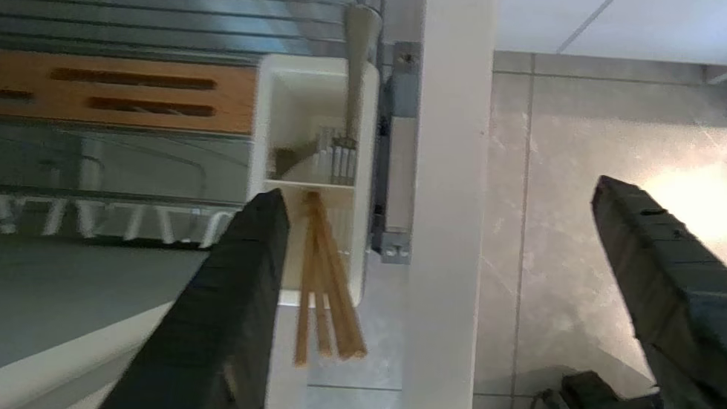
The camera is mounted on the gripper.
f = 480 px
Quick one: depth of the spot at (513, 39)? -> 703 mm
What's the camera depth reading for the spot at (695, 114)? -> 827 mm
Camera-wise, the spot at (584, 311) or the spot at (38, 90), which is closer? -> the spot at (38, 90)
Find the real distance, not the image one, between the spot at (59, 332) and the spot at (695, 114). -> 974 mm
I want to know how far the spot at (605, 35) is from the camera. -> 658 mm
